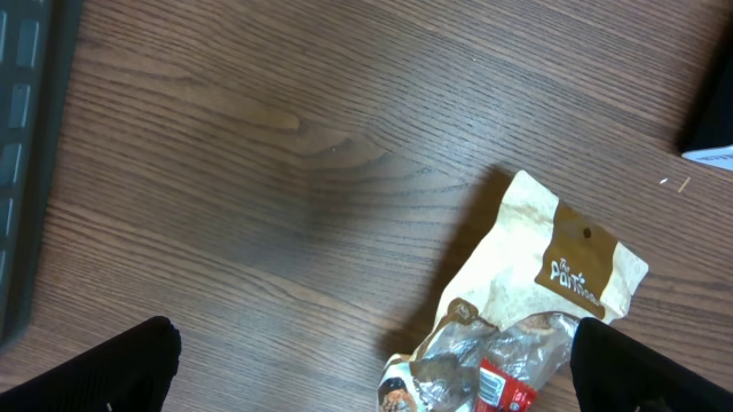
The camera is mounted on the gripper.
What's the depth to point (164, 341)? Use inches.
Roughly 3.5 in from the viewpoint.
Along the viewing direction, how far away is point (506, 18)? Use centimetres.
Around 26.0 cm.
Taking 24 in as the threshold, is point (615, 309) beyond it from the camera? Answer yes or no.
no
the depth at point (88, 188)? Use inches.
11.1 in.
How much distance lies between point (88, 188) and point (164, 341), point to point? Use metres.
Best guess: 0.258 m.
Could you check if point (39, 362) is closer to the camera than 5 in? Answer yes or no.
no
